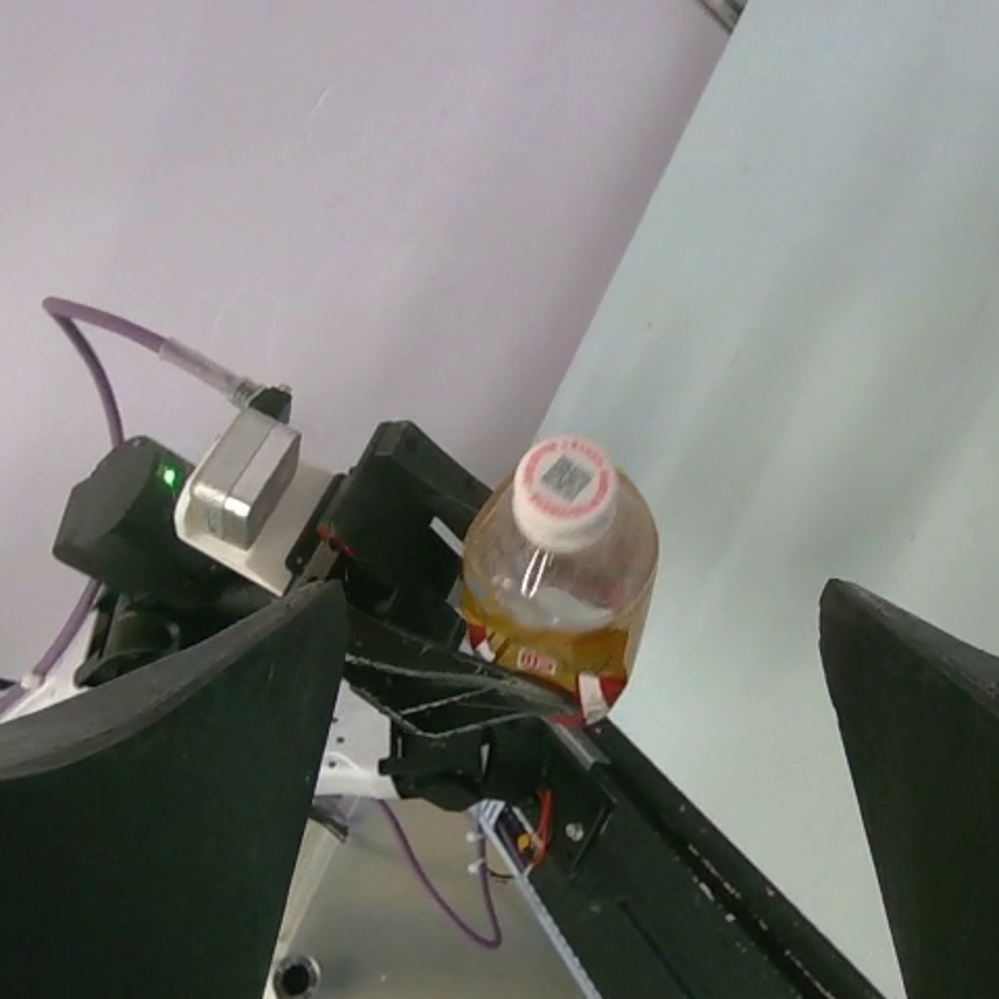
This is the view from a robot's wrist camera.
Along where the gripper points, the separation between its tips and the white cap at (552, 498) is 3.4 inches.
Along where the gripper points, the separation between its tips and the bottle at (562, 542) is 3.1 inches.
To grasp the white cap at (552, 498), the jaws have to slide left.
To line the gripper up with the bottle at (562, 542), it needs to move 0.3 inches left.
